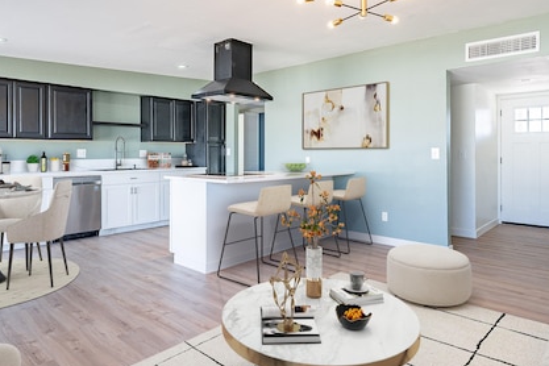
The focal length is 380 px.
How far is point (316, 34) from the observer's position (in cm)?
433

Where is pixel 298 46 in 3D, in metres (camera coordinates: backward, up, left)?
(-4.81, 1.78, -0.30)

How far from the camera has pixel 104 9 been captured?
11.2ft

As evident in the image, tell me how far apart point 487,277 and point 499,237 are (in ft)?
6.95

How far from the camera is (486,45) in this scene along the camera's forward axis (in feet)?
13.4

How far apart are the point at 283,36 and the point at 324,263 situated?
2.63 meters

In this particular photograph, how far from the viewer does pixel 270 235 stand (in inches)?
183

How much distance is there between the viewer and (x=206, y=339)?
8.42 feet

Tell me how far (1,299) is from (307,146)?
414cm

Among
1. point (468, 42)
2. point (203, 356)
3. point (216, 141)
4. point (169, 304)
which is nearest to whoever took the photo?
point (203, 356)

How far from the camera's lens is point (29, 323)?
2.81 meters

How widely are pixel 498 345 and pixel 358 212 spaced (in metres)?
2.96

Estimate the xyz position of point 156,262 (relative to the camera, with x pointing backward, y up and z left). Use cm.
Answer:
(-431, -87, 132)

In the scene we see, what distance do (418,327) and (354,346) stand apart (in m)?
0.36

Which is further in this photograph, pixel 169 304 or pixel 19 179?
pixel 19 179

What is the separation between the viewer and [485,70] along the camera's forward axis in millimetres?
4434

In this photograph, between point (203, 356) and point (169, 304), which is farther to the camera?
point (169, 304)

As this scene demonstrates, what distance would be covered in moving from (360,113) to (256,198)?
1.97 meters

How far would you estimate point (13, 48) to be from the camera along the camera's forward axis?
460 centimetres

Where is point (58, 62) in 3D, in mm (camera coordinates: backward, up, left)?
(-5418, 1784, 3186)

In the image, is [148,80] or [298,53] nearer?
[298,53]

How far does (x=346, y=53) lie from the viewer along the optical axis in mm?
5254

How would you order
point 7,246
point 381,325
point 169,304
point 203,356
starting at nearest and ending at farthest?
point 381,325 < point 203,356 < point 169,304 < point 7,246
